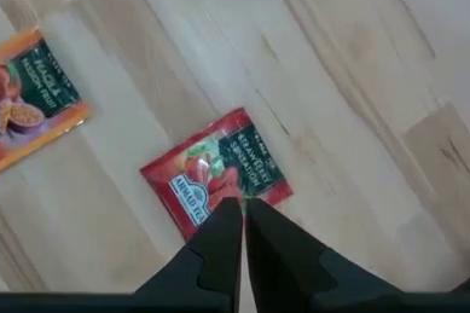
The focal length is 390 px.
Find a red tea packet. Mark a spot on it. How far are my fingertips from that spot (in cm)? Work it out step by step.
Where the fingertips would meet: at (242, 210), depth ≈ 10.9 cm
Red tea packet: at (220, 166), depth ≈ 24.8 cm
Forward = object depth - fingertip depth = 24.8 - 10.9 = 13.9 cm
Right of the fingertips ≈ 0.0 cm
Down from the fingertips ≈ -0.5 cm
Straight-line distance = √(forward² + right² + down²) = √(13.9² + 0.0² + (-0.5)²) = 13.9 cm
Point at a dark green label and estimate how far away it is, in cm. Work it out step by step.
Location: (48, 92)
Edge pixels: (22, 54), (59, 110)
Span in pixels = √((59 - 22)² + (110 - 54)²) = 67 px
Real span ≈ 4.1 cm
Distance = focal length · real span / span in pixels = 390 · 4.1 / 67 = 23.9 cm
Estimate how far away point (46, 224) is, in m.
0.239
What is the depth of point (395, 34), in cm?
26.4
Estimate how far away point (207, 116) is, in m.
0.250
